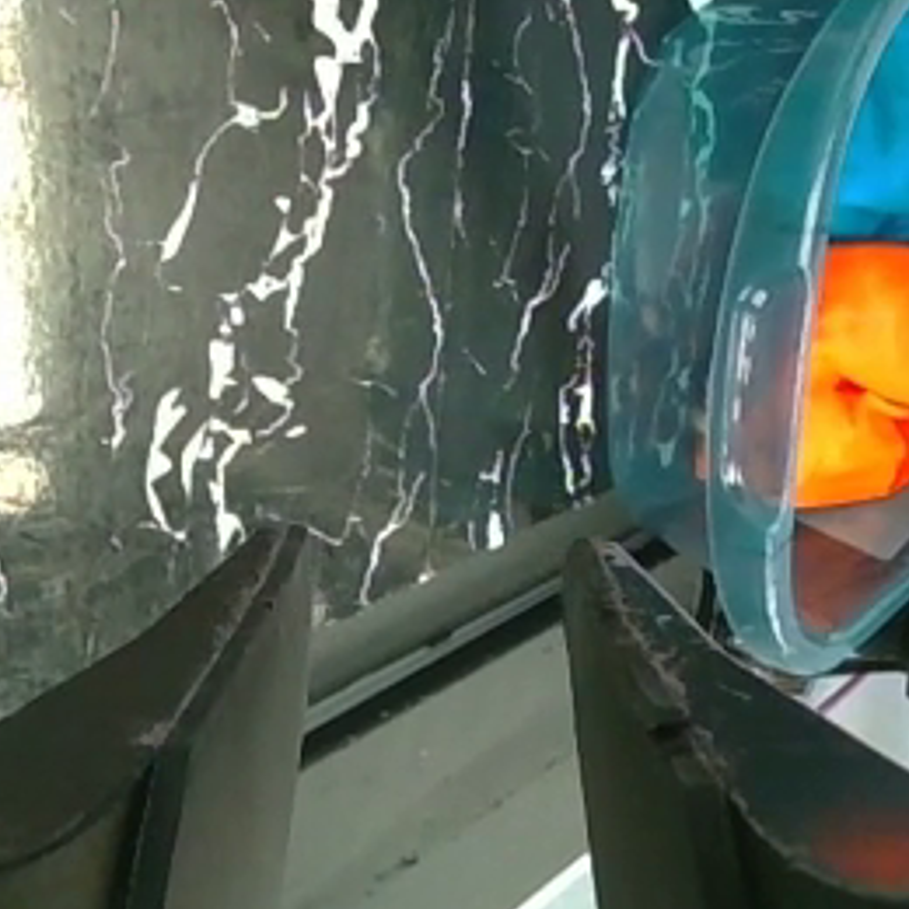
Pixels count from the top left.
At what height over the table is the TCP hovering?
0.157 m

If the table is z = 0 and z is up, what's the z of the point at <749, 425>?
0.074 m

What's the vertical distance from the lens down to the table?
0.242 m

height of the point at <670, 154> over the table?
0.016 m

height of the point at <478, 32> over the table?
0.000 m

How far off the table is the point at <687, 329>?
0.026 m

